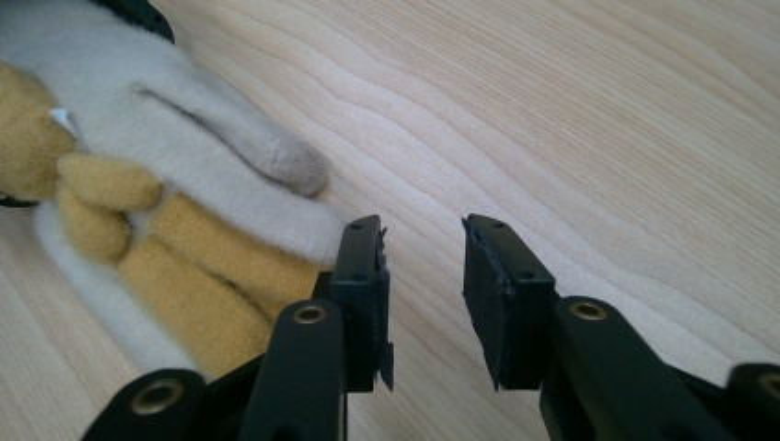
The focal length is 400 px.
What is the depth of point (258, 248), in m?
0.134
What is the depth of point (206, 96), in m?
0.139
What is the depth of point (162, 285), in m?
0.128
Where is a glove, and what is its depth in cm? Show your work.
Location: (160, 118)
Opposite edges: (59, 263), (211, 76)
Size in pixels = √((211 - 59)² + (263 - 76)²) = 241 px
Real size ≈ 8.4 cm
Distance from the camera = focal length × real size / size in pixels = 400 × 8.4 / 241 = 13.9 cm
